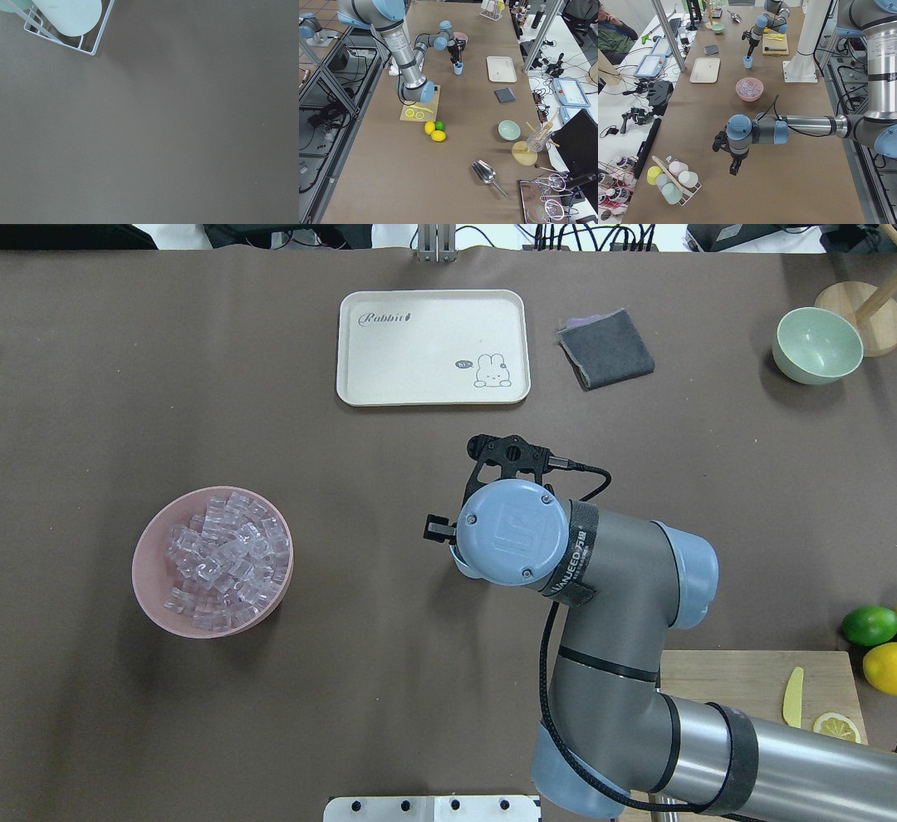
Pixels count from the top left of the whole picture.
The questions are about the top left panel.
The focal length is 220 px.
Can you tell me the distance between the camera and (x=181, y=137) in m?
0.381

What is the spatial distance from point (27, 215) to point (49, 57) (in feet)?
0.948

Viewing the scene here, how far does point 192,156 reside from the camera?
14.95 inches

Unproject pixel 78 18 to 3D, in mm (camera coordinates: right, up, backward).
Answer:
(-91, 121, -276)

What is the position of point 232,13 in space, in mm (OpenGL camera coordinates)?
(146, 175, -382)

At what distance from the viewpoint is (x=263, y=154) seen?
37.5 cm

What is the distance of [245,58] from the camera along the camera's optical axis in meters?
0.379

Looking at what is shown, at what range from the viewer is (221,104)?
37.9 cm

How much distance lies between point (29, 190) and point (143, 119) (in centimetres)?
24.3

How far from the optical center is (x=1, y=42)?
399 mm

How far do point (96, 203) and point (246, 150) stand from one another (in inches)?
11.03

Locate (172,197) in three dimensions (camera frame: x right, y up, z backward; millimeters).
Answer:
(40, -147, -380)

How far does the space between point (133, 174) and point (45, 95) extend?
214 mm

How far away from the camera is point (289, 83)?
37.5 cm

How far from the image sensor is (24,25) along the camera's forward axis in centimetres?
39.7

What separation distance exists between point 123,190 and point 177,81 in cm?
21.6

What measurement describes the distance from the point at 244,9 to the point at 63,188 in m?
0.451

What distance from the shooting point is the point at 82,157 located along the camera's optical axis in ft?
1.273
